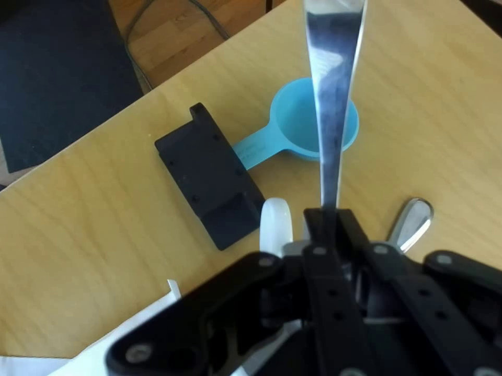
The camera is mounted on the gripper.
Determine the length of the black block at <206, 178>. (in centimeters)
9.9
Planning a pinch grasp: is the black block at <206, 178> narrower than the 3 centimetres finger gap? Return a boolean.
false
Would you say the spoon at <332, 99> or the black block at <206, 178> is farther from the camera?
black block
